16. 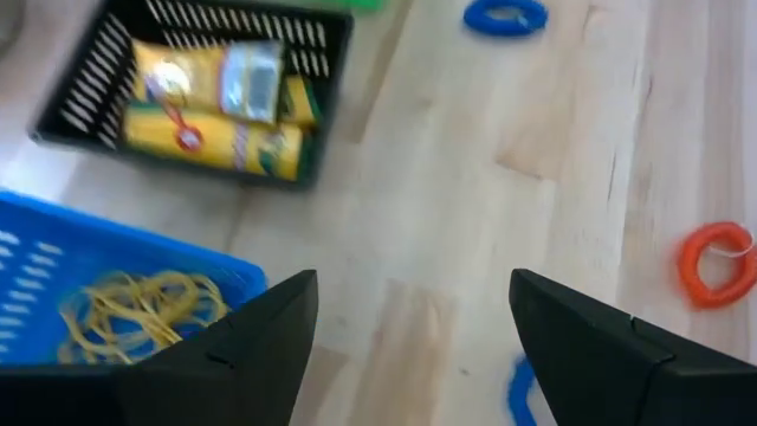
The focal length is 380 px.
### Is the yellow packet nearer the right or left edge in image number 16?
left

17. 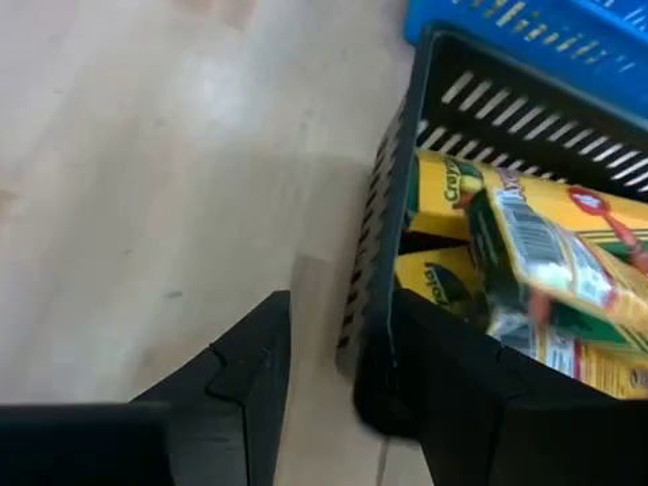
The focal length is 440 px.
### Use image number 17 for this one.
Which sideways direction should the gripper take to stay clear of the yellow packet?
left

